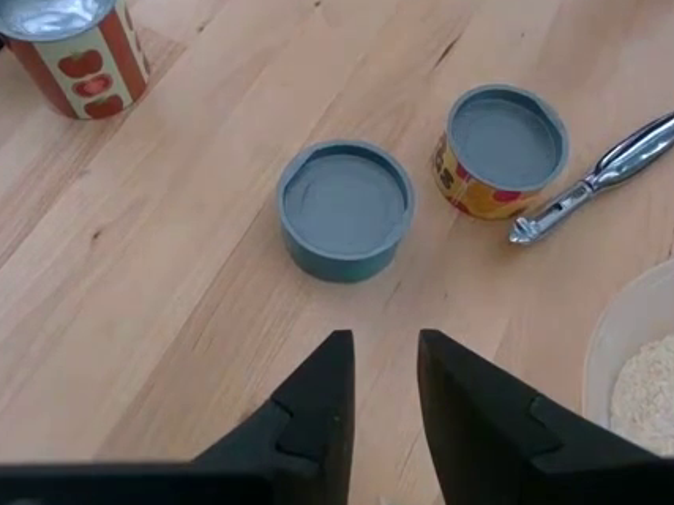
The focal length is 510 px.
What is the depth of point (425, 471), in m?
0.232
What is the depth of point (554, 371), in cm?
25.3
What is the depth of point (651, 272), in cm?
23.1
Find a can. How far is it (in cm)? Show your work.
Position in the image: (499, 157)
Edges: (449, 199), (542, 101)
Apparent size = √((542 − 449)² + (199 − 101)²) = 135 px
Physical size ≈ 7.0 cm
Distance from the camera = focal length × physical size / apparent size = 510 × 7.0 / 135 = 26.4 cm
